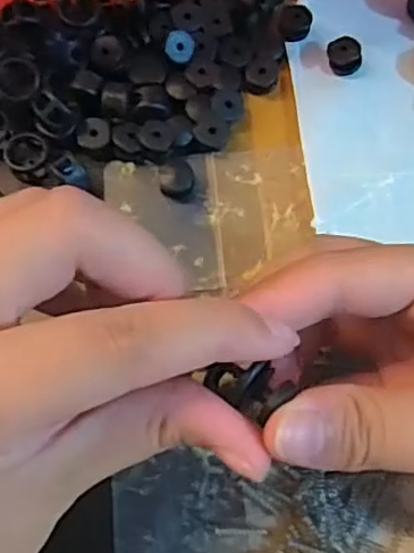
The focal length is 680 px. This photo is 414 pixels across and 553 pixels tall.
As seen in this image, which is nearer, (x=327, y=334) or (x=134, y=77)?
(x=327, y=334)

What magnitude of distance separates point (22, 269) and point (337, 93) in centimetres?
17.3

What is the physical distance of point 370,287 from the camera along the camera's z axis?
18.0 cm

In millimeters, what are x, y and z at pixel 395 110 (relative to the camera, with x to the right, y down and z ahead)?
(76, -67, 273)

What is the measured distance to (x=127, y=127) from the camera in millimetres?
259

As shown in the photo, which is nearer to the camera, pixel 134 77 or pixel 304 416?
pixel 304 416

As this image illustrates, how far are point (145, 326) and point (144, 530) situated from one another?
0.11 m

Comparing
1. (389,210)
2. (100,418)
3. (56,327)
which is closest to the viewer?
(56,327)

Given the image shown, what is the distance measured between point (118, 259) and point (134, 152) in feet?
0.38

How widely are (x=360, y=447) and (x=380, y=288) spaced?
1.62 inches

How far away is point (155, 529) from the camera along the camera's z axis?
0.23 meters

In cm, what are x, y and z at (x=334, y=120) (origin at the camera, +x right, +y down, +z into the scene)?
(5.0, -6.2, 26.8)

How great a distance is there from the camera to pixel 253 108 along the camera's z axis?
0.27m

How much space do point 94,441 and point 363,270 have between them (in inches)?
3.18

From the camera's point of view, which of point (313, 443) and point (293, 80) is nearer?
point (313, 443)

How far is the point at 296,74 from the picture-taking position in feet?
0.90

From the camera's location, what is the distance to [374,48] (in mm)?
278

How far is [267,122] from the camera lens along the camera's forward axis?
27.2 cm

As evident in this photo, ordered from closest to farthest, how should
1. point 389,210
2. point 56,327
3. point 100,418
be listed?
point 56,327, point 100,418, point 389,210

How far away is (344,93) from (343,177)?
0.04 meters

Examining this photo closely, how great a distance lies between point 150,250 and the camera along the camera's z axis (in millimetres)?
158

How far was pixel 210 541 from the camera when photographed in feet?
0.74

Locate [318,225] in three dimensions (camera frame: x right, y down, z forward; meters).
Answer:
(0.041, -0.019, 0.253)
